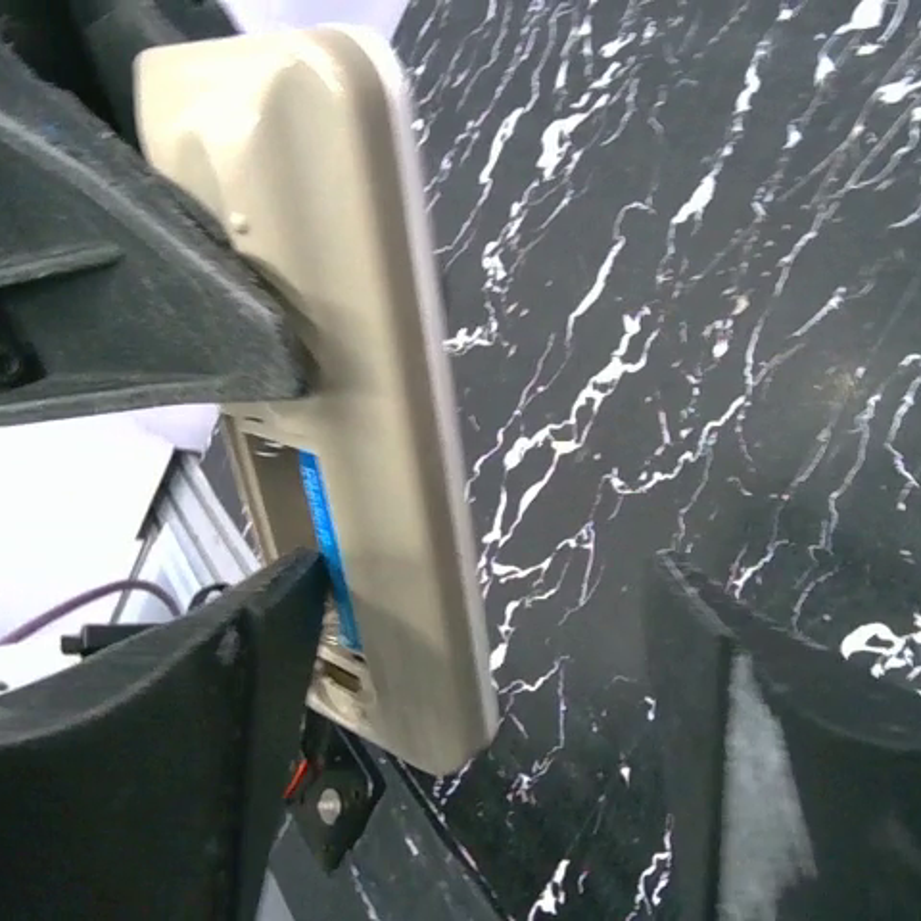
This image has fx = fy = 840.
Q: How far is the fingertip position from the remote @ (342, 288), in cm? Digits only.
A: 5.7
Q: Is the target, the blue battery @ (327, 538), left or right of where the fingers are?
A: left
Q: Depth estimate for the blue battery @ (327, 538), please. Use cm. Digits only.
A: 14.0
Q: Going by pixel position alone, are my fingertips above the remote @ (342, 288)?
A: no
